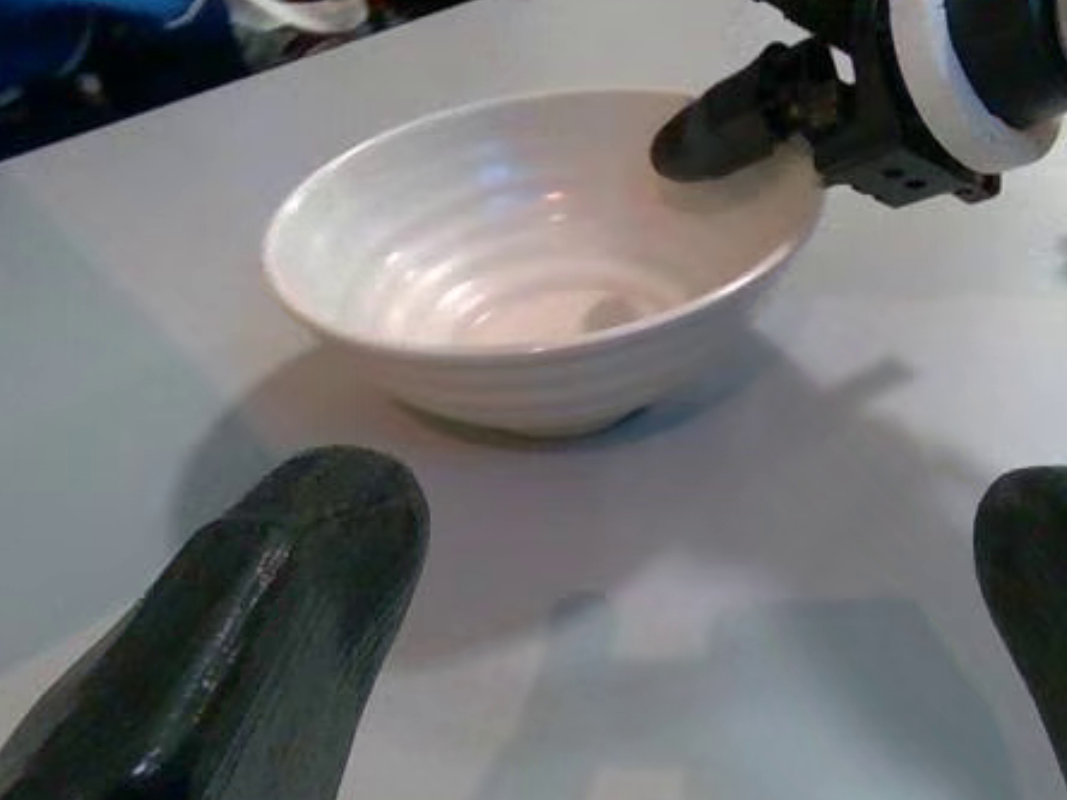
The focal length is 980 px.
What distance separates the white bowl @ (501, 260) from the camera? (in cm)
It's about 33.7 cm away.

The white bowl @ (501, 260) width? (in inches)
Probably around 5.5 in.

